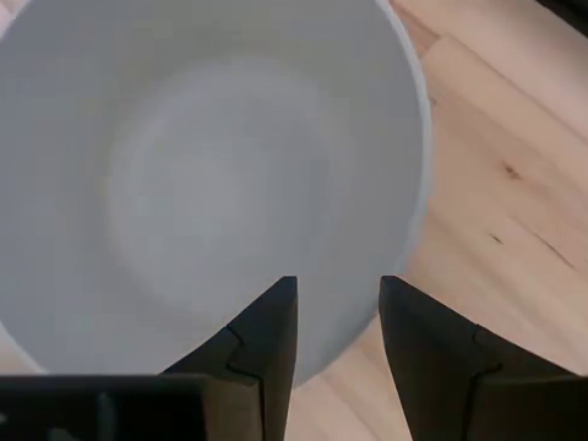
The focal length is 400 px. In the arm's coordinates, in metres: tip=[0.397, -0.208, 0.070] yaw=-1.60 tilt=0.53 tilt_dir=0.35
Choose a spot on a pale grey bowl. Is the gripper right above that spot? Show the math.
Pale grey bowl: pixel (189, 172)
Going straight down, the gripper lands at: (365, 284)
Error right in the picture: about -0.087 m
Error up in the picture: about 0.055 m
Picture right, in the arm's axes = (cos(yaw), sin(yaw)) = (cos(-1.60), sin(-1.60)) = (-0.029, -1.000)
Picture up, in the arm's axes = (-sin(yaw), cos(yaw)) = (1.000, -0.029)
Move = error right * picture right + error up * picture up = -0.087 * (-0.029, -1.000) + 0.055 * (1.000, -0.029) = (0.058, 0.085) m
New position = tip + move = (0.397, -0.208) + (0.058, 0.085) = (0.455, -0.123) m
Distance to move = sqrt(0.058^2 + 0.085^2) = 0.103 m
Lined up (within 0.02 m)? 0.103 >= 0.02, so no
